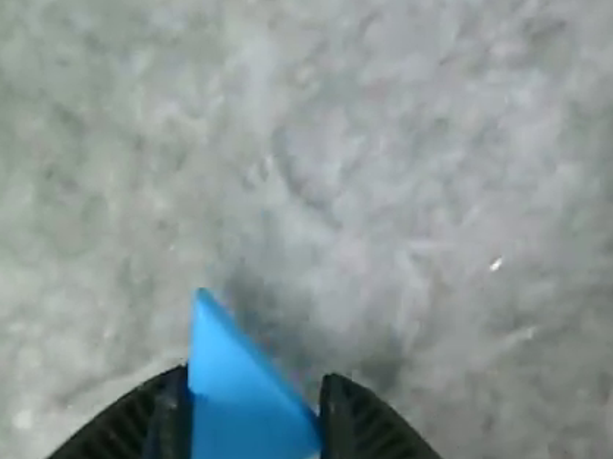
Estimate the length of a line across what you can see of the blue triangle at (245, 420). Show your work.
Actual size ≈ 2.2 cm
Edge pixels: (192, 417), (318, 426)
Size in pixels = √((318 − 192)² + (426 − 417)²) = 126 px
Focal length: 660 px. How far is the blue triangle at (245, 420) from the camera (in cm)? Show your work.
Distance from the camera = focal length × actual size ÷ size in pixels = 660 × 2.2 ÷ 126 = 11.5 cm
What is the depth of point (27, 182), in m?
0.117
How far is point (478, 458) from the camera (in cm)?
14.3
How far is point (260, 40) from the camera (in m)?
0.107
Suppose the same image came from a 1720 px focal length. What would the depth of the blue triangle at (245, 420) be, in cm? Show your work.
Distance from the camera = focal length × actual size ÷ size in pixels = 1720 × 2.2 ÷ 126 = 30.0 cm
